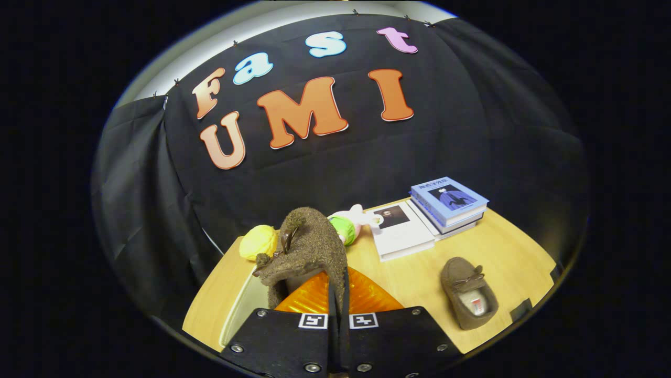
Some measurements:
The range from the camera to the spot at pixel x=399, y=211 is 57.8 cm.
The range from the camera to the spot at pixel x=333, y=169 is 75.3 cm.
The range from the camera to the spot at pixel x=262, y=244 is 55.6 cm.
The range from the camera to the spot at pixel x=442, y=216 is 39.2 cm.
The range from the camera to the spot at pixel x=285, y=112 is 64.4 cm.
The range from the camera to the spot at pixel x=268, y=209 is 82.2 cm.
